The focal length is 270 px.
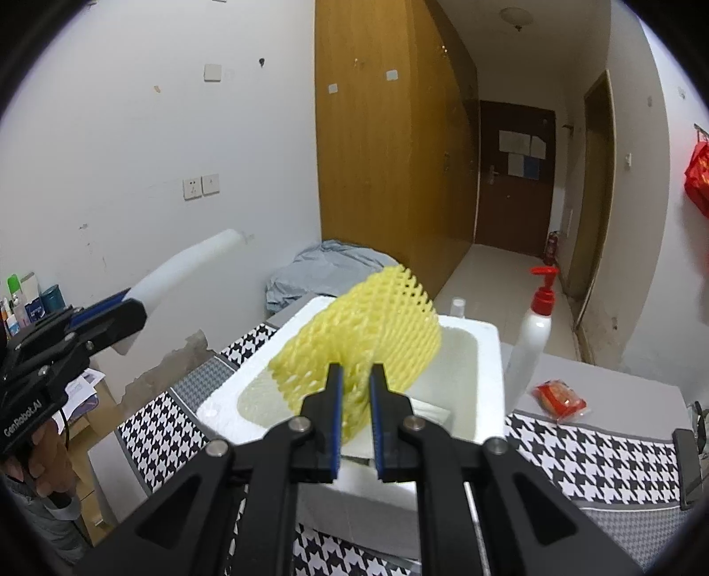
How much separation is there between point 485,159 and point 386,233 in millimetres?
2627

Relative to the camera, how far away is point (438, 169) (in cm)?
155.7

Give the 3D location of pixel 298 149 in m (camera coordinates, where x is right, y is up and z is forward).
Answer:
(-0.311, 0.824, 1.290)

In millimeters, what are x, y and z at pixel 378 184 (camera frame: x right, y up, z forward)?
(120, 609, 1321)

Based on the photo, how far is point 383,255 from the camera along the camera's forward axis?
1431 mm

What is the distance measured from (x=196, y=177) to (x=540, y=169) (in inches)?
143.65

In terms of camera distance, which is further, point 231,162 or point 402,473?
point 231,162

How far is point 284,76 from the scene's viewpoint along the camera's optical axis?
101.6 centimetres

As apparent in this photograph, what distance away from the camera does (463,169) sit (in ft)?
7.238

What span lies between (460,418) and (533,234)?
12.379 ft

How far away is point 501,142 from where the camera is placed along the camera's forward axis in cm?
269.8

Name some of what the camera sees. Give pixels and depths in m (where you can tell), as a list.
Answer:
- red packet (559, 400): 0.281 m
- yellow foam net (368, 324)
- houndstooth cloth (590, 448)
- white pump bottle (534, 328): 0.252 m
- white foam box (488, 381): 0.159 m

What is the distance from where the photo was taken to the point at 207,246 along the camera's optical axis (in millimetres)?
135

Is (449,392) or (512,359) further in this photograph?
(512,359)

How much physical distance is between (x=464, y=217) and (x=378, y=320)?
9.389 feet

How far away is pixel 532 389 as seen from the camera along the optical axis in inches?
13.15

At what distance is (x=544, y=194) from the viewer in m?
2.680

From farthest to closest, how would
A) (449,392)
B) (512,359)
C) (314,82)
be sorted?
(314,82), (512,359), (449,392)
